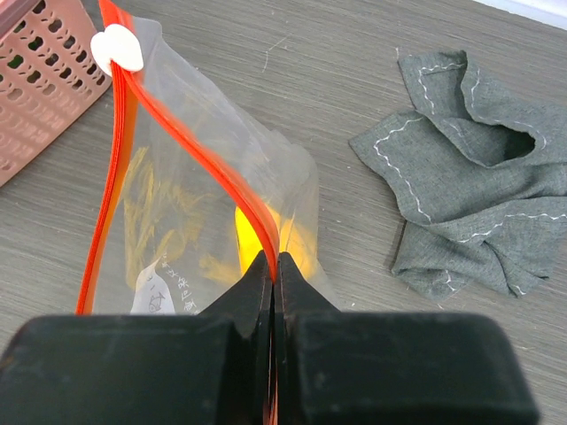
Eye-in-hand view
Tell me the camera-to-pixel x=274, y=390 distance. roughly 9 centimeters
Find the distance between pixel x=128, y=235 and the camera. roughly 38 centimeters
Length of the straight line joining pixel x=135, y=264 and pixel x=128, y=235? roughly 3 centimeters
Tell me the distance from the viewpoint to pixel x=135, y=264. roughly 37 centimeters
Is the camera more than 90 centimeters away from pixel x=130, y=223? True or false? false
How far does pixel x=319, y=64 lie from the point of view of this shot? roughly 42 centimeters
